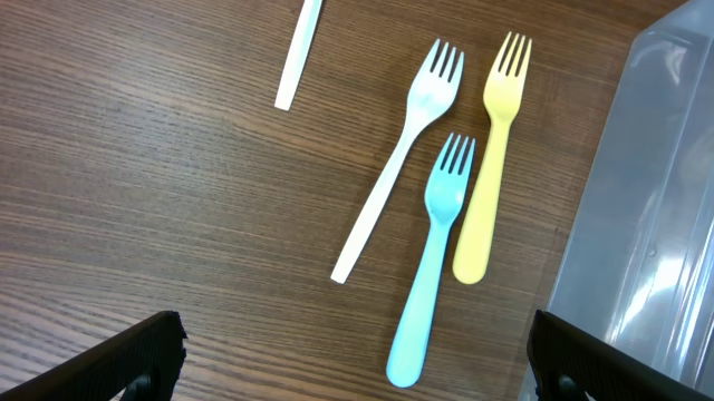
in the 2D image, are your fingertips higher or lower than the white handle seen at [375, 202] The fingertips are lower in the 2D image.
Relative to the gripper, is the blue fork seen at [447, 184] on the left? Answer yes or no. no
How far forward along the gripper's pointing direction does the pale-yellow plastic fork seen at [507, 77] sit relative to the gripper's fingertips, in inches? Roughly 6.9 inches.
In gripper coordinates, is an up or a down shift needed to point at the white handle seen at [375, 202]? For pointing at the white handle seen at [375, 202], the required vertical shift in the gripper's own frame is down.
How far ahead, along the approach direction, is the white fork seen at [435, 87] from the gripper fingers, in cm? Roughly 15.7 centimeters.
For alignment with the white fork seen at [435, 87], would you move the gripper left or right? From what I can see, right.
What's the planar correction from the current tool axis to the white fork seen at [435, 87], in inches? The in-plane displacement from the gripper axis to the white fork seen at [435, 87] amounts to 1.9 inches to the right and 1.5 inches up.
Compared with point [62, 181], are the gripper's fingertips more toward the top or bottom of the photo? The gripper's fingertips are nearer the bottom of the photo than point [62, 181].
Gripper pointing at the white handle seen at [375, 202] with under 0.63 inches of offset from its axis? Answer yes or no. no
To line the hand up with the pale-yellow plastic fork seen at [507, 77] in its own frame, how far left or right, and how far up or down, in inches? You'd move 3.8 inches to the right and 1.6 inches up.
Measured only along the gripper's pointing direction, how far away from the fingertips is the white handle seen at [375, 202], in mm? About 132 millimeters.
